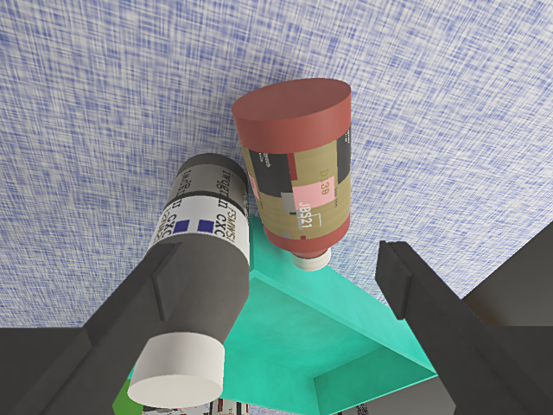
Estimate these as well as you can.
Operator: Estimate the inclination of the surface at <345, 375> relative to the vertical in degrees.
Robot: 0 deg
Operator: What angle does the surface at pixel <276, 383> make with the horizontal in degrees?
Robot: 90 deg
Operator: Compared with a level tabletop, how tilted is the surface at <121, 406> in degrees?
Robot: 82 deg
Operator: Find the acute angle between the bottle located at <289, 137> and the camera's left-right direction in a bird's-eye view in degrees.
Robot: 80 deg
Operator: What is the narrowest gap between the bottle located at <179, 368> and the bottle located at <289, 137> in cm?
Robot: 0.6 centimeters
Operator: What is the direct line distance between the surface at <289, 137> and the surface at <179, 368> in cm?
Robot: 9.1 centimeters
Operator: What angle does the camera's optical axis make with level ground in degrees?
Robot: 52 deg
